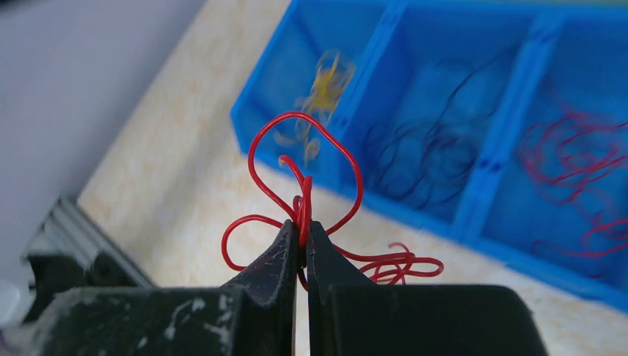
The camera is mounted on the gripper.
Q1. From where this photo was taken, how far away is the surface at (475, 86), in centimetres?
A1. Roughly 41.5 centimetres.

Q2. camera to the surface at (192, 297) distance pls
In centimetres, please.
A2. Roughly 3.3 centimetres.

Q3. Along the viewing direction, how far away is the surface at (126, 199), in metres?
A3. Roughly 0.605 metres.

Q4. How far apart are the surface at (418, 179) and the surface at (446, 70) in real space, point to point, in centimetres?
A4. Roughly 15.7 centimetres.

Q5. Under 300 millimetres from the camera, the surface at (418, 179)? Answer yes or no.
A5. No.

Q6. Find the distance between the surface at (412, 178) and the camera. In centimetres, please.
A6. Roughly 40.7 centimetres.

